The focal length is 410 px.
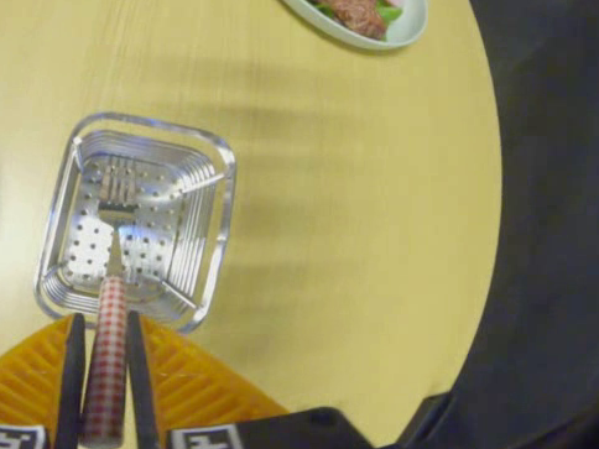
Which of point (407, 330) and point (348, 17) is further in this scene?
point (407, 330)

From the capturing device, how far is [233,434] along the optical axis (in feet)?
0.25

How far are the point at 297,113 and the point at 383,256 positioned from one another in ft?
0.50

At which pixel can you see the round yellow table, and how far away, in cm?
[62, 11], 22.6 cm

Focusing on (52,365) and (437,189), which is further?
(437,189)

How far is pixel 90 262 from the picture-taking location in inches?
8.60

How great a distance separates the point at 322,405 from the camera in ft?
1.04

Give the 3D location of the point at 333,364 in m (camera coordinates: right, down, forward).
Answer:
(0.039, 0.130, 0.322)

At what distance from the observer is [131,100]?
9.92 inches

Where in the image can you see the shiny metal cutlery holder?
[206, 222]

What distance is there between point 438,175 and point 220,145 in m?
0.27

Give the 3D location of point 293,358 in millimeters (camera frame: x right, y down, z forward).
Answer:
(5, 118, 306)

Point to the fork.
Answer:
[109,308]

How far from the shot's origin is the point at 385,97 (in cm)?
35.6

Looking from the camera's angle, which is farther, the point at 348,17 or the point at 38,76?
the point at 348,17

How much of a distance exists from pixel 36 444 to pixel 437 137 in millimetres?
403

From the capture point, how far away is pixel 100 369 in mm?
113

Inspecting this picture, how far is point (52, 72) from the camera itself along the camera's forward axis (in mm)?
225

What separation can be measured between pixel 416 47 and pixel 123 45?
301 mm

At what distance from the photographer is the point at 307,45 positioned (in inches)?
12.65
